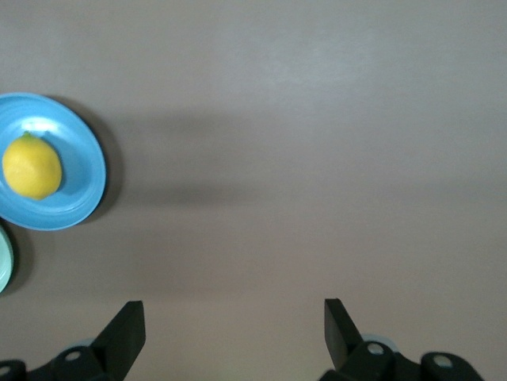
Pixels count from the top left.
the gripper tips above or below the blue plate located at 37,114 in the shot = below
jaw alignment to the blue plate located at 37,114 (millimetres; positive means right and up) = (-294, +137)
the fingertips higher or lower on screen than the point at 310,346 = higher
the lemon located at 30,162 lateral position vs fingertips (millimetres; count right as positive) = -280
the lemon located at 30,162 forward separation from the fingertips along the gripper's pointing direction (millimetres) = 244
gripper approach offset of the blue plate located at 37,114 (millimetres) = 285
